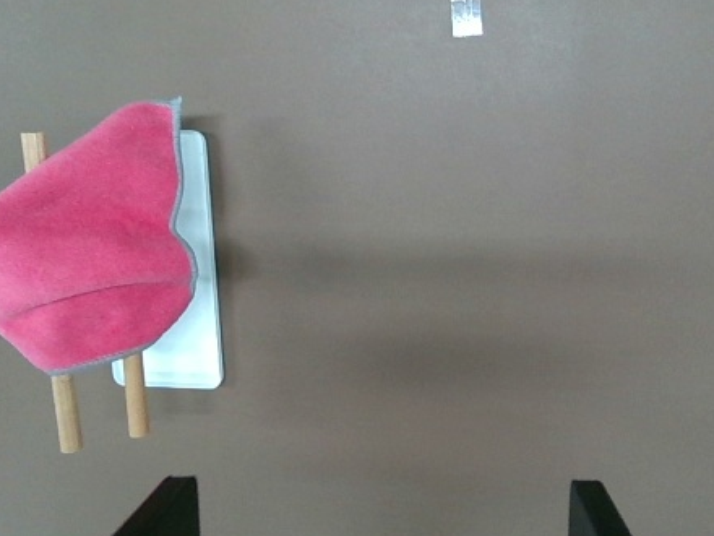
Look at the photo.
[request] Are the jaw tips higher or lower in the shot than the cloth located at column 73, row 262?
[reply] lower
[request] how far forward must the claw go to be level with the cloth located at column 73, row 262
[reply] approximately 0.270 metres
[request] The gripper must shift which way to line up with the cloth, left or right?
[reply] left
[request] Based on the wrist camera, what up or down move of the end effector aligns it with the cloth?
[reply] up by 0.033 metres
